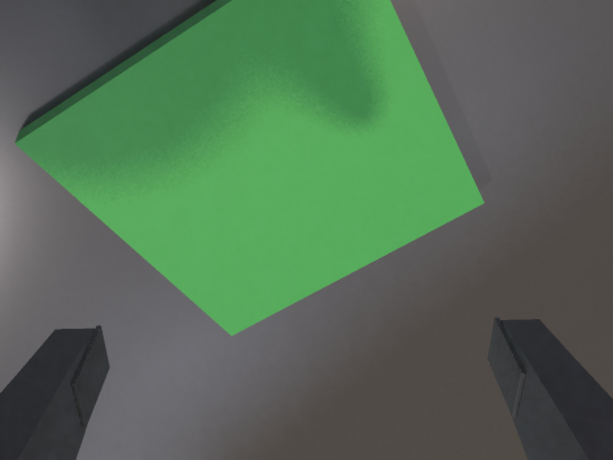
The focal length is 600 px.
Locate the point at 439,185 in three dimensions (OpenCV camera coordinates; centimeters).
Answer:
(4.0, -1.3, 18.2)

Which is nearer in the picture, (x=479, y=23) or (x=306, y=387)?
(x=479, y=23)

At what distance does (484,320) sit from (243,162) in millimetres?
127

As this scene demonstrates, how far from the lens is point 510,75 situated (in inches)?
6.64

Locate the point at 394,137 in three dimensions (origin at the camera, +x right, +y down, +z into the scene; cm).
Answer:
(2.4, -2.6, 16.8)

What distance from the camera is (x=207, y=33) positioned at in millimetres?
140

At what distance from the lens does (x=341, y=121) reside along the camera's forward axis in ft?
0.530

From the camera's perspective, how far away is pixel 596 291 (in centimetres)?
24.0

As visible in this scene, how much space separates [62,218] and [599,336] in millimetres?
221

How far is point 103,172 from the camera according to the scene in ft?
0.521

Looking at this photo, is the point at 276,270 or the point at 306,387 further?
the point at 306,387

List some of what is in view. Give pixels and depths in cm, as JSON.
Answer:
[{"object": "tile", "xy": [261, 150], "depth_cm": 16.3}]

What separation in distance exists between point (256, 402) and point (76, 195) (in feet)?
0.407

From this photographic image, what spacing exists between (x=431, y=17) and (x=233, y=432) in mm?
186

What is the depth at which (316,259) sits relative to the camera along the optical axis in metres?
0.193

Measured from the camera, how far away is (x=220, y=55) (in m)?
0.144

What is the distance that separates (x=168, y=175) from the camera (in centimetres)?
16.3

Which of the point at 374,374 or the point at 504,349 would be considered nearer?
the point at 504,349
